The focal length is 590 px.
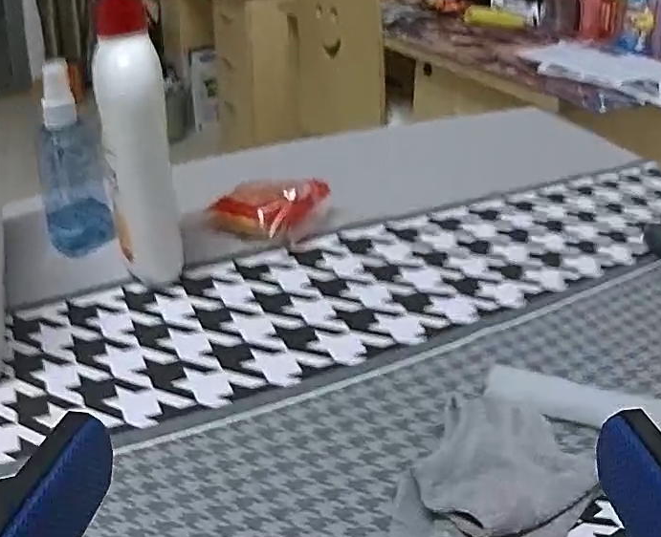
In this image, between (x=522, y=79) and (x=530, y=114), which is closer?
(x=530, y=114)

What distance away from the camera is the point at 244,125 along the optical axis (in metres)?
1.957

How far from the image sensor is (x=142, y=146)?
299 mm

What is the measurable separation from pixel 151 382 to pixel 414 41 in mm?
837

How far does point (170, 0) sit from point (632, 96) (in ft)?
7.791

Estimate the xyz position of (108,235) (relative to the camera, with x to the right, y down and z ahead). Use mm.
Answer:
(-154, -22, 388)

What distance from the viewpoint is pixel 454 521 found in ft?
0.634

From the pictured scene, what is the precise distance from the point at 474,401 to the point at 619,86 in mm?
694

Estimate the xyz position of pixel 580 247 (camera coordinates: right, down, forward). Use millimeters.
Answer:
(174, -13, 386)

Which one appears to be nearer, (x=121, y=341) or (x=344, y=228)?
(x=121, y=341)

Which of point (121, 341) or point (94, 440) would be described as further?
point (121, 341)

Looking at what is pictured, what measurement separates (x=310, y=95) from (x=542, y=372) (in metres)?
1.153

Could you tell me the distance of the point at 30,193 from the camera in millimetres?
2117

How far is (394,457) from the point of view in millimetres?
244

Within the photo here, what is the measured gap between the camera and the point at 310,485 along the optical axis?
0.231 m

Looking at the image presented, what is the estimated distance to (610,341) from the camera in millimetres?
303

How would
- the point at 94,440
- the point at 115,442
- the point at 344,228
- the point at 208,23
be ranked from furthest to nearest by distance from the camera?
the point at 208,23 > the point at 344,228 > the point at 115,442 > the point at 94,440

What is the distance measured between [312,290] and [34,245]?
0.683 feet

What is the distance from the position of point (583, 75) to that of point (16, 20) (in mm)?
3512

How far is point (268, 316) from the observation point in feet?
1.064

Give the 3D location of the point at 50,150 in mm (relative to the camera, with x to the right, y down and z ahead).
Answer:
(-181, -74, 343)

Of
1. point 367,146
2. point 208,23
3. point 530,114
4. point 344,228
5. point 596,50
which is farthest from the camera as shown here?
point 208,23

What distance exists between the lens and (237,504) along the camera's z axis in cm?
22.3
